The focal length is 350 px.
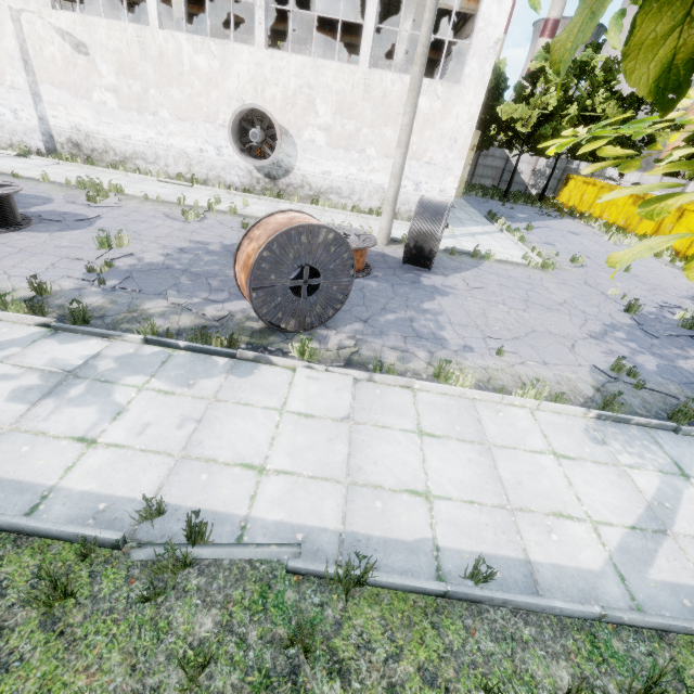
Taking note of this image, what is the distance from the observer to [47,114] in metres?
15.2

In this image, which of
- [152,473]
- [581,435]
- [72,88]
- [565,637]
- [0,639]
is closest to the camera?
[0,639]

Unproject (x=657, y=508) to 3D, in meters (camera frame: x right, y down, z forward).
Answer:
(4.05, 2.10, 4.53)

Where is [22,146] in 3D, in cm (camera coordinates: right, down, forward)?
(-1495, -921, 1597)

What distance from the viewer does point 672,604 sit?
353 cm

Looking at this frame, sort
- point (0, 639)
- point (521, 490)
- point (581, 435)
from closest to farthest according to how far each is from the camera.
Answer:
point (0, 639), point (521, 490), point (581, 435)

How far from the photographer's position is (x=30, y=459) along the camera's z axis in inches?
149

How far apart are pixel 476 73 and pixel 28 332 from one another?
1648 centimetres

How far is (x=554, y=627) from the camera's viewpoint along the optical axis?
10.5 feet

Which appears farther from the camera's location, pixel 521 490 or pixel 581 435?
pixel 581 435

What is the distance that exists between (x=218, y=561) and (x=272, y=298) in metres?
4.01

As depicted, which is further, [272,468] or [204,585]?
[272,468]

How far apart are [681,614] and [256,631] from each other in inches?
163

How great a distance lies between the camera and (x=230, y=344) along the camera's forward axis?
5.92m

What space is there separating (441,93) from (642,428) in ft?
46.0

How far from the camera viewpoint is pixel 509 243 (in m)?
16.1

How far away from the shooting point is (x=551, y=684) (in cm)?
284

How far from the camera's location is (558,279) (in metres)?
12.5

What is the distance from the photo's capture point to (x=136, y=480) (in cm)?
375

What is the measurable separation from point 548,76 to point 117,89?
27.9 metres

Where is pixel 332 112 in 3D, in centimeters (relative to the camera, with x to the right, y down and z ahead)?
(-61, -976, 1443)

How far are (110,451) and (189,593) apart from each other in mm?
1937
